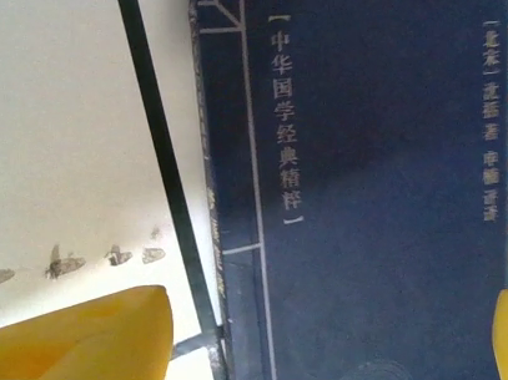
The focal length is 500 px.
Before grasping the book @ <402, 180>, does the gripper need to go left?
no
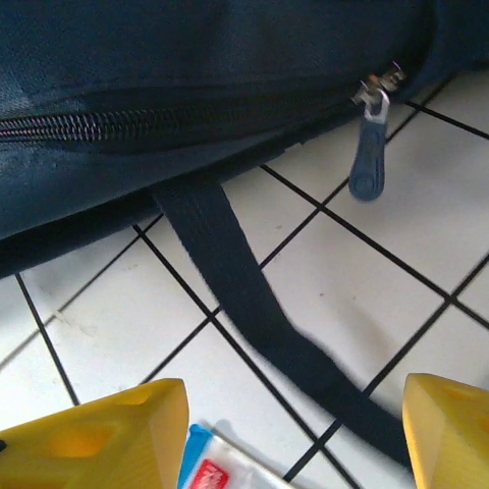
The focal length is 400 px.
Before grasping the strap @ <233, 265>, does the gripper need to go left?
yes
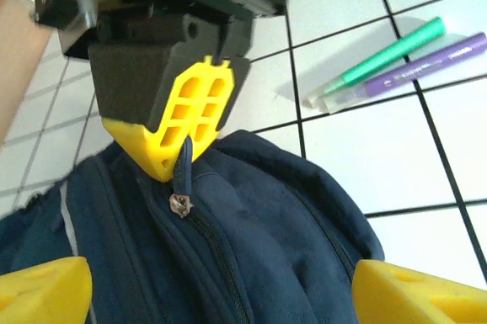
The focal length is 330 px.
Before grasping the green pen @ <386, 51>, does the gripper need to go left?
no
